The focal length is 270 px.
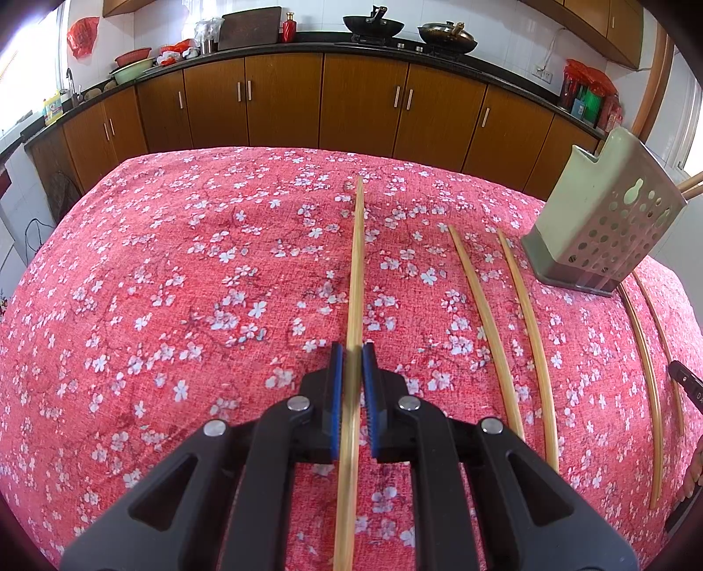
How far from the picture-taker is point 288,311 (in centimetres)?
14.3

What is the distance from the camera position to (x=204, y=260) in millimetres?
159

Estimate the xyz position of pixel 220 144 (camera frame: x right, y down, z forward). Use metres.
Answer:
(-0.728, -0.804, 1.243)

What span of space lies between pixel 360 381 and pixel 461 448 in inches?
2.41

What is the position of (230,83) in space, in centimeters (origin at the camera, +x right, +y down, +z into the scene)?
(-59.7, -101.7, 96.4)

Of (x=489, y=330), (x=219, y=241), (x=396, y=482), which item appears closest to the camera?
(x=396, y=482)

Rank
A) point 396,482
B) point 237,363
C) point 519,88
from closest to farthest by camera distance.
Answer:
point 396,482 < point 237,363 < point 519,88

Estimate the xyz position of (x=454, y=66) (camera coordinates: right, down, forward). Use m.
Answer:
(0.472, -0.993, 0.847)

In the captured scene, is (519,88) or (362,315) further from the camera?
(519,88)

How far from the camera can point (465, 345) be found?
0.14m

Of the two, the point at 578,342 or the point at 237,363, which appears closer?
the point at 237,363

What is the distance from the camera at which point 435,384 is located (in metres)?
0.12

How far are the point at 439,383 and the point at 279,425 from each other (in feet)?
0.29

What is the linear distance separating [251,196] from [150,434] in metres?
0.19

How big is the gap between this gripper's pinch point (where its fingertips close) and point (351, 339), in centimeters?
0.9

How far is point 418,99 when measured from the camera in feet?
3.31

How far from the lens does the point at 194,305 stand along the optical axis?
0.450 feet

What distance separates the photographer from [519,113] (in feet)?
3.09

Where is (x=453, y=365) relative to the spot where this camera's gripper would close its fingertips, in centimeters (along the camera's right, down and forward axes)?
(5.5, 0.7, 0.1)

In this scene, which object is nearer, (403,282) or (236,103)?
(403,282)

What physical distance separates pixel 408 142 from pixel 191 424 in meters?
1.40

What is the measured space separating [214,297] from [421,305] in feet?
0.40

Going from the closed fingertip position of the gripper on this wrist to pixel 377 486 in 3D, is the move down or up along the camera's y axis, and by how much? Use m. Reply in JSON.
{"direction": "down", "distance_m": 0.050}

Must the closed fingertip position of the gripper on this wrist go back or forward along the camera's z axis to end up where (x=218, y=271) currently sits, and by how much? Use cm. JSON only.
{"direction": "forward", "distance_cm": 2.4}

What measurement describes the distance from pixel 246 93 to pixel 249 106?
7.5 cm

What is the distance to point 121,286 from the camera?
137mm

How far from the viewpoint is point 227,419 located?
10.3 centimetres
